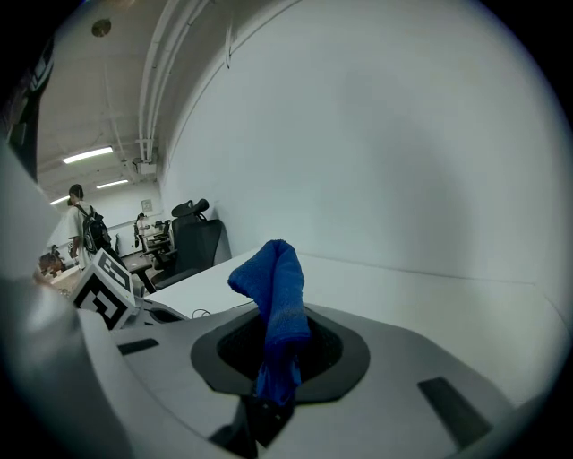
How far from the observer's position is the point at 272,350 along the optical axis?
6.2cm

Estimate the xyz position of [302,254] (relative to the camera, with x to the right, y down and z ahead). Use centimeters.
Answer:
(7.3, 8.5, 54.4)

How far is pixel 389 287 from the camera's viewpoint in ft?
0.845

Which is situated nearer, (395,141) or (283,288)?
(283,288)

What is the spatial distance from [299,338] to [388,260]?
0.397 m

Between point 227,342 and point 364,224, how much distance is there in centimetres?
41.1

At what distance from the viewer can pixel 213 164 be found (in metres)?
0.796

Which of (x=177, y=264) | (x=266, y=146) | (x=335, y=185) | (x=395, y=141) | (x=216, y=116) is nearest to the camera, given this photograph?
(x=395, y=141)

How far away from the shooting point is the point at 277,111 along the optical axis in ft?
1.376

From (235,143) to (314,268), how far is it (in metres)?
0.711

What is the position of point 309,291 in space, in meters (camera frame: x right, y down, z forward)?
(0.061, 0.141, 0.309)

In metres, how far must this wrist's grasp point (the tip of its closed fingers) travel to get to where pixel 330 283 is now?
0.259

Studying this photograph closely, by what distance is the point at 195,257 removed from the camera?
0.913 metres

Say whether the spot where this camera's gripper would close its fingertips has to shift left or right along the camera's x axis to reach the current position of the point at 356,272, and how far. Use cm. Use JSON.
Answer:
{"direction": "right", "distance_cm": 20.8}

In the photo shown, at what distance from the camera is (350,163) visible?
0.340 m

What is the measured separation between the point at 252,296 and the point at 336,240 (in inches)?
15.86

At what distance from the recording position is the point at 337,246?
0.438 metres

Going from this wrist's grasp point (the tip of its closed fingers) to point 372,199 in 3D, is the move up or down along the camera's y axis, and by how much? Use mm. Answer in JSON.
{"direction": "up", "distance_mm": 146}

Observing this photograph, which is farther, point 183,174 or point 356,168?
point 183,174

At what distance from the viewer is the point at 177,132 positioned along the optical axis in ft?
3.875

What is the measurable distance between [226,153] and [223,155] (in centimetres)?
4.2

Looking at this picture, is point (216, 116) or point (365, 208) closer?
point (365, 208)

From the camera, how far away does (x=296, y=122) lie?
39.4 centimetres

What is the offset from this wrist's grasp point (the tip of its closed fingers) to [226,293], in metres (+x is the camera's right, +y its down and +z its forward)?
(-0.154, 0.114, 0.234)

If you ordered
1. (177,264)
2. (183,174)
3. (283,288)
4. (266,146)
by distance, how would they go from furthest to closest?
(183,174) → (177,264) → (266,146) → (283,288)

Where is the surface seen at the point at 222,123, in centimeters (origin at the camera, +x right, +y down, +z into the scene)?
(-37.1, -66.2, 64.2)

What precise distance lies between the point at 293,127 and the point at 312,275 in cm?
49.8
